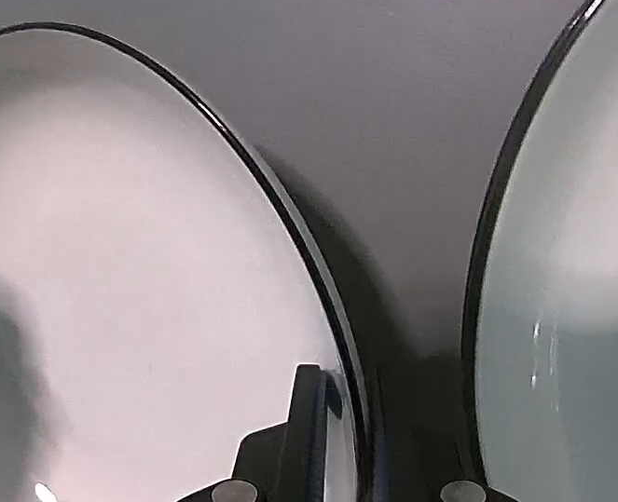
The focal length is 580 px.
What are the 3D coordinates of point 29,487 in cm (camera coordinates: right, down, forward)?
(-10.0, 8.3, 17.4)

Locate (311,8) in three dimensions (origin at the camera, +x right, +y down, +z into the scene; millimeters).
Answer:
(0, -57, 128)

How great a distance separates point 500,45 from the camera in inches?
4.47

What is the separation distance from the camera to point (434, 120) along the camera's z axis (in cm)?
12.2

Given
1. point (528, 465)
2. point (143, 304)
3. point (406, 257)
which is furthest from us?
point (143, 304)

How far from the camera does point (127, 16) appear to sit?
0.484 feet

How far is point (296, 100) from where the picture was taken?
0.13m

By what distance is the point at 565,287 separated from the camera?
0.10 meters

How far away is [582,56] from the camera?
0.08 m

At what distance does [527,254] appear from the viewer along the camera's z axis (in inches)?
3.75

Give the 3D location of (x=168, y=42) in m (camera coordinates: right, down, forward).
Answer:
(-0.038, -0.056, 0.144)

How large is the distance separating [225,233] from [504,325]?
69 millimetres

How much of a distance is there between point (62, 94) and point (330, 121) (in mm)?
70

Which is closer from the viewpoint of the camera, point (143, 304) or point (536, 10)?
point (536, 10)

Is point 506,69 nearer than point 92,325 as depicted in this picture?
Yes

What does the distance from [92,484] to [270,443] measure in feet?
0.35

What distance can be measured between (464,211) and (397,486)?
0.207ft

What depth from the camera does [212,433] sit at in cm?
14.7

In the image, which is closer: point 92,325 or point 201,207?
point 201,207

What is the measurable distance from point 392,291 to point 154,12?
98 millimetres

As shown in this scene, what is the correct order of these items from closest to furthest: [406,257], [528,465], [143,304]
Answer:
[528,465]
[406,257]
[143,304]

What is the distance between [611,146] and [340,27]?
0.07 meters

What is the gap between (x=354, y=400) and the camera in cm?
10.9
